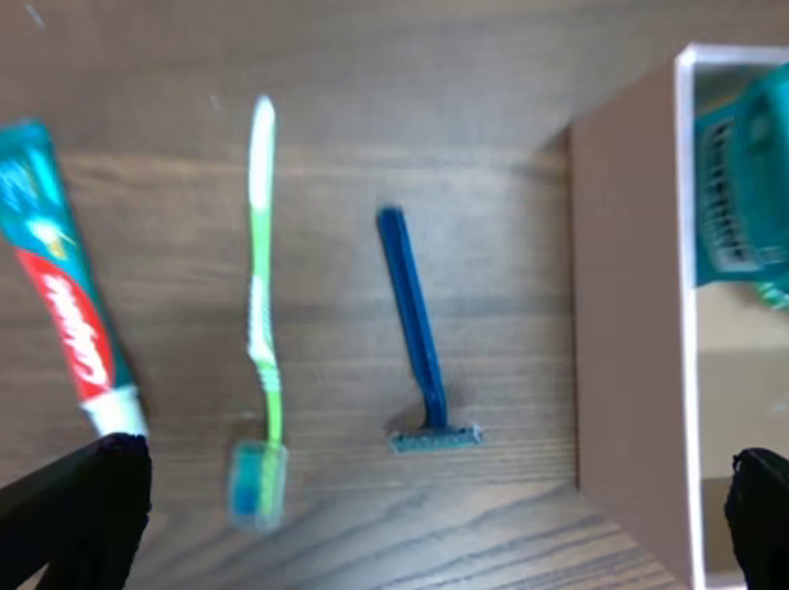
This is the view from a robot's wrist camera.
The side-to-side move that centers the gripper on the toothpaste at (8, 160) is 7.1 in left.
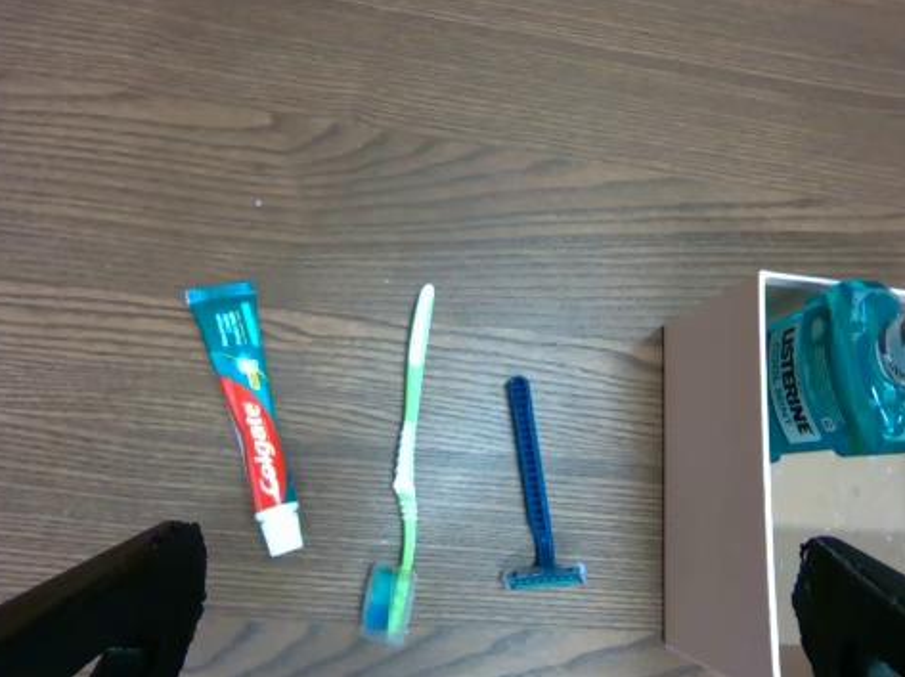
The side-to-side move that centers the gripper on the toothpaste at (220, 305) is 5.7 in left.
